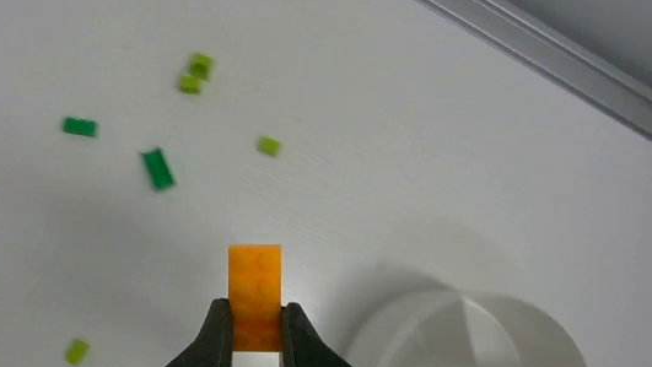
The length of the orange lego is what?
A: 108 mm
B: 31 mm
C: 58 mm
B
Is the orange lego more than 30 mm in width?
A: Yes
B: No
B
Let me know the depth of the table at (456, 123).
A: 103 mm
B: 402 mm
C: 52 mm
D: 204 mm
B
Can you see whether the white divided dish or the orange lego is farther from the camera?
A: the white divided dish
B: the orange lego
A
